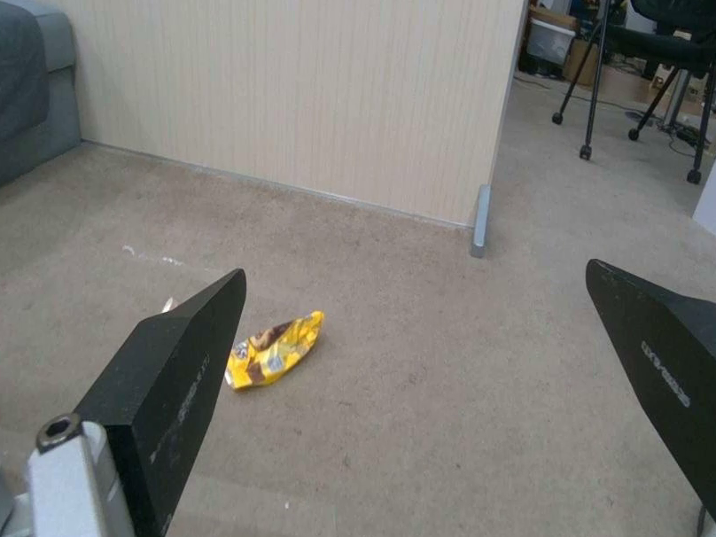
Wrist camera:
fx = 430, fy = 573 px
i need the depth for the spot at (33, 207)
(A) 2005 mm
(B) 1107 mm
(B) 1107 mm
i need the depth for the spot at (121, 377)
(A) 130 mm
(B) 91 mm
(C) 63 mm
(B) 91 mm
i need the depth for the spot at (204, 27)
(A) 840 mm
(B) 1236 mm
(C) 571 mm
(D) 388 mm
(B) 1236 mm
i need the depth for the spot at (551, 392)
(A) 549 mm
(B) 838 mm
(B) 838 mm
